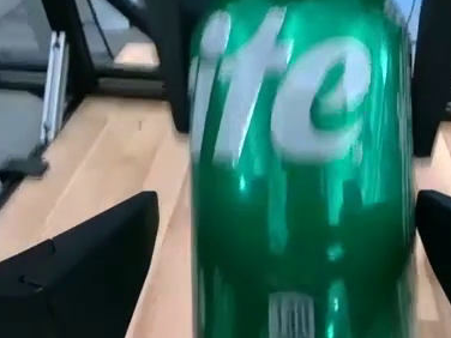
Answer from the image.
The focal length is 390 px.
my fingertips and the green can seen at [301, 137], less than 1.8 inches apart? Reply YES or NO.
YES
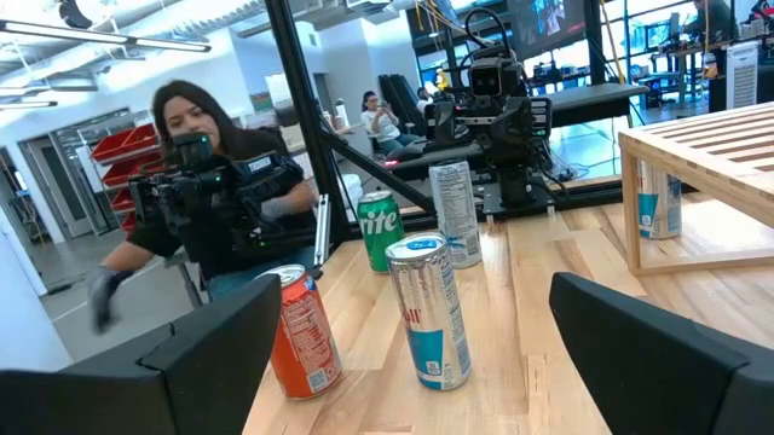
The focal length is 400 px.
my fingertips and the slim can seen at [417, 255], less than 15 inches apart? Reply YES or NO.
YES
